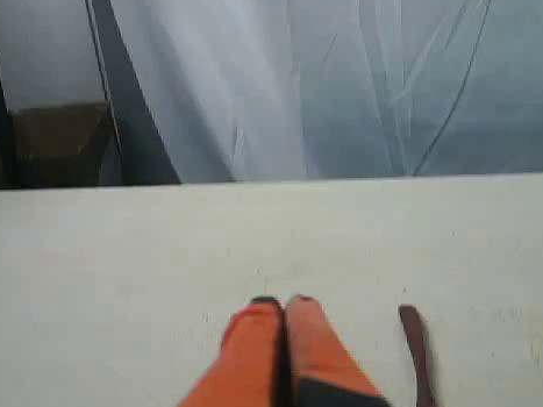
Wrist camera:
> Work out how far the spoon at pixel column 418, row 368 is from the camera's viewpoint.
40.3 cm
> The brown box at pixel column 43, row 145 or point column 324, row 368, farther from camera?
The brown box at pixel column 43, row 145
